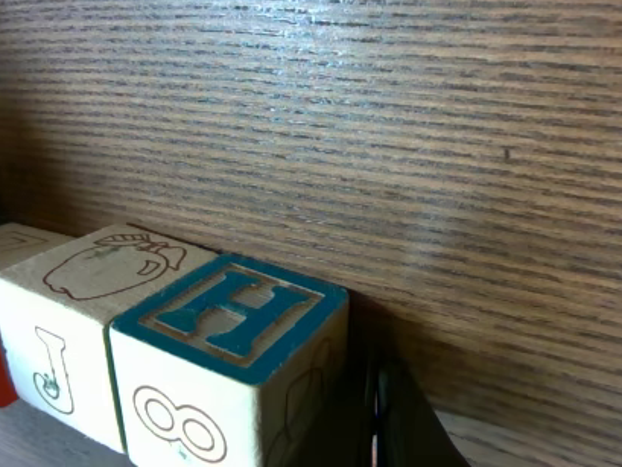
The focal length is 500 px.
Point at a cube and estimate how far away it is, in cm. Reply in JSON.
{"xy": [227, 346], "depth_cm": 7.7}
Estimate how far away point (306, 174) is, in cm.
9.0
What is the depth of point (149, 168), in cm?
10.6
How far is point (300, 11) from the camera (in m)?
0.08
